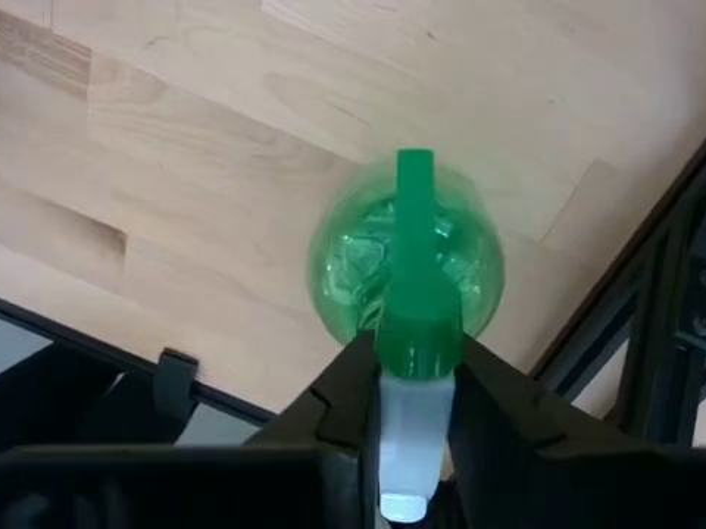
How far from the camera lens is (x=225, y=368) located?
0.33 meters

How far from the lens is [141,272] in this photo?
0.994 feet

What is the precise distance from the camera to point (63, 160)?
272 millimetres

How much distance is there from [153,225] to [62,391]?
671mm

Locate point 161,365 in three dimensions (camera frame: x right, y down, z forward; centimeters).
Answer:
(-13.4, 7.0, 33.1)

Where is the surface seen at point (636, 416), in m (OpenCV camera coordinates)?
(0.109, 0.059, 0.179)

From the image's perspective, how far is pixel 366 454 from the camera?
0.218 ft

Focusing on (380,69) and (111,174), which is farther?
(111,174)

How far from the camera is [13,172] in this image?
283 mm

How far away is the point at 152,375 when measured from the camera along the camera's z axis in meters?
0.34

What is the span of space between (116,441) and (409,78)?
0.71m

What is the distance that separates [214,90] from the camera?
0.24 metres

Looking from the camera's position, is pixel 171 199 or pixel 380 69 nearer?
pixel 380 69

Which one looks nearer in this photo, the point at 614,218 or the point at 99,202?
the point at 614,218

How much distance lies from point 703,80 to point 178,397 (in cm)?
35.5

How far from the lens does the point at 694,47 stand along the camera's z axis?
7.47 inches

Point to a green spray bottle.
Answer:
(405, 265)

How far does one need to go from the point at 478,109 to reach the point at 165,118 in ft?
0.52
